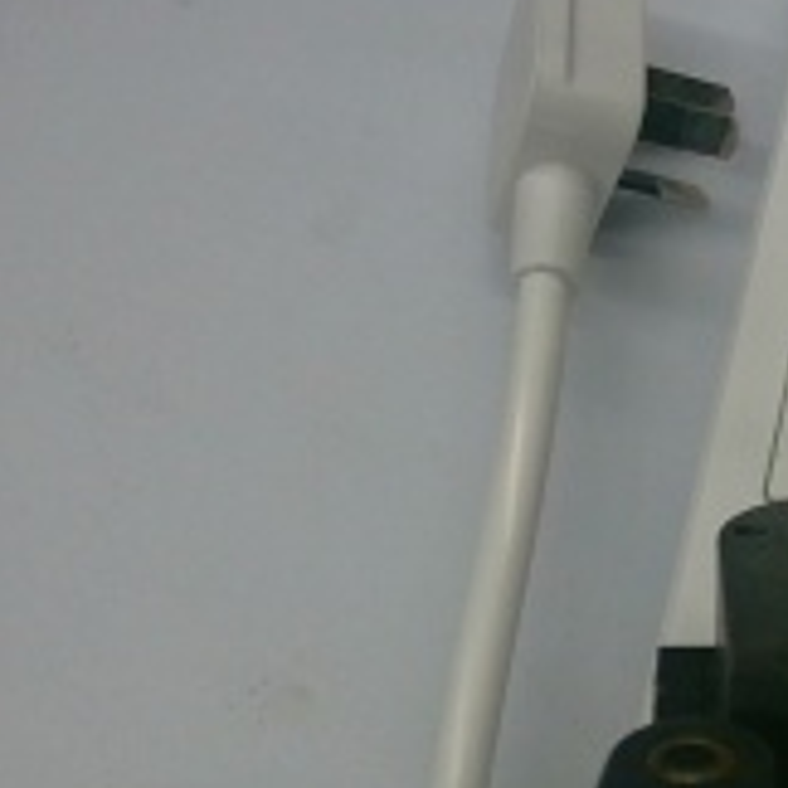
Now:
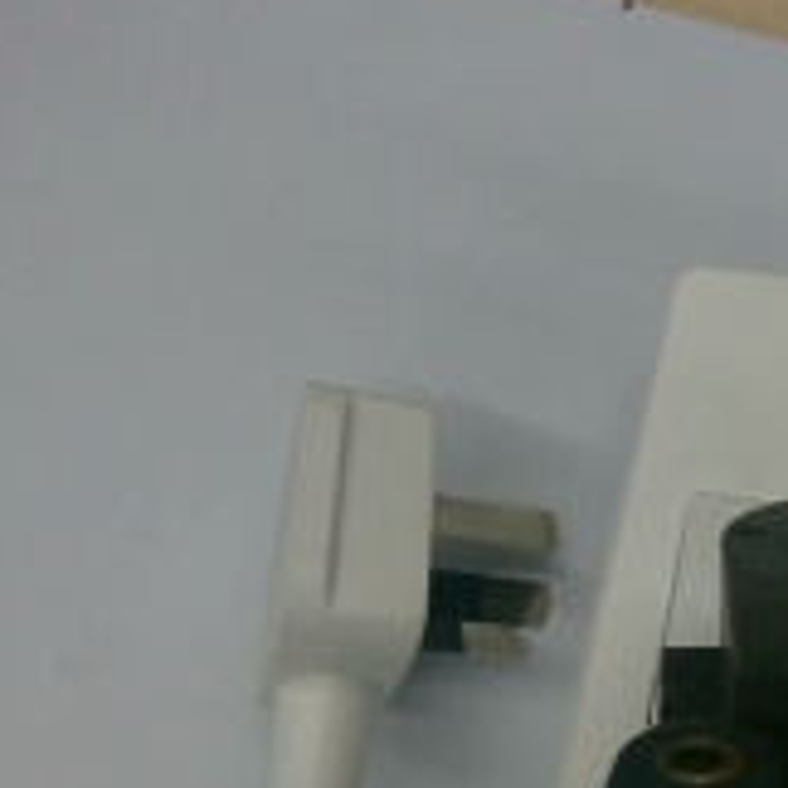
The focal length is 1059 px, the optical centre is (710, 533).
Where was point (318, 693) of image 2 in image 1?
[553, 177]
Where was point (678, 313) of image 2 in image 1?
out of view
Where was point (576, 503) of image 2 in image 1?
[750, 90]
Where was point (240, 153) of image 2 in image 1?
out of view
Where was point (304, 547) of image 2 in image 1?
[546, 43]
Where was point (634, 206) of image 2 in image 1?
out of view
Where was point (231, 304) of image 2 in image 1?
out of view
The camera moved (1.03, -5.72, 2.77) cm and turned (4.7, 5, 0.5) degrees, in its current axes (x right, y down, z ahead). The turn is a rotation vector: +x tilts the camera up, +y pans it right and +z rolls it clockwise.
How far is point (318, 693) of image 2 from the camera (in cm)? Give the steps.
Same point in image 1: (553, 177)
Lens distortion: small
Corrected for the turn = (553, 177) rotated by (-4.7, -5, -0.5) degrees = (459, 268)
Disparity in y = 268 - 693 = -425 px
Pixels from centre = 268 - 533 = -265 px
Depth = (focal length · move down - pixels from centre · move ahead) / disparity = (1059 · (-5.72) - (-265) · 2.77) / (-425) = (-6057.48 - (-734.05)) / (-425) = -5323.43 / (-425) = 12.5 cm
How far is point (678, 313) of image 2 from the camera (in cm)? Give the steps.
Same point in image 1: out of view, so can't triangulate
Estimated depth ≈ 14.5 cm
